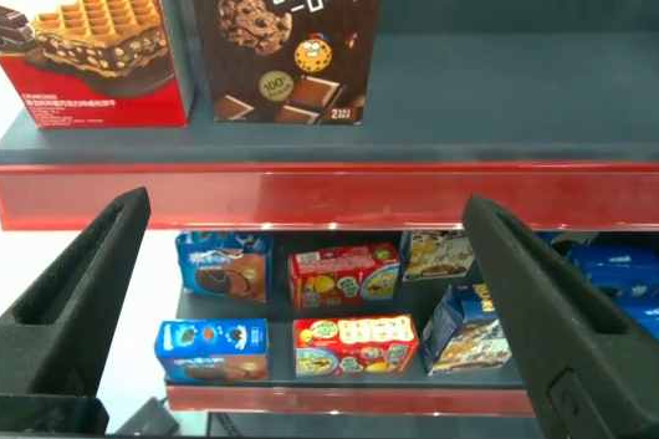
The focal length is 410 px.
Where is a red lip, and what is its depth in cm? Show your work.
Position in the image: (325, 197)
Opposite edges: (328, 164), (328, 228)
Span in pixels = 228 - 164 = 64 px
Actual span ≈ 3.9 cm
Depth = focal length · actual span / span in pixels = 410 · 3.9 / 64 = 25.0 cm
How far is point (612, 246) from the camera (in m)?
0.527
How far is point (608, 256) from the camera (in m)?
0.517
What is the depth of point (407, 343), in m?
0.500
